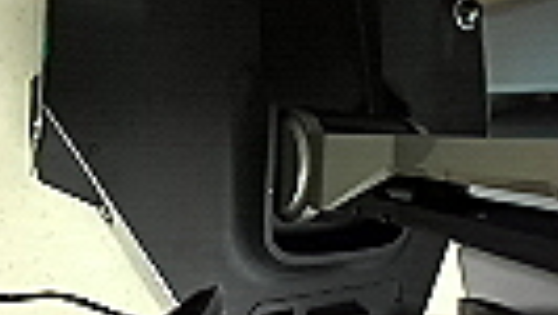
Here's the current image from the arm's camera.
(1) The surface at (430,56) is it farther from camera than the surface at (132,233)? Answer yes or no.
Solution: yes
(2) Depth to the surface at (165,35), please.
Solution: about 42.0 cm
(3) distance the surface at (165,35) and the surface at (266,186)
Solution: about 20.3 cm
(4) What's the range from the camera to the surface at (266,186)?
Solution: about 42.0 cm
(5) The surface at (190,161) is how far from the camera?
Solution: about 41.8 cm
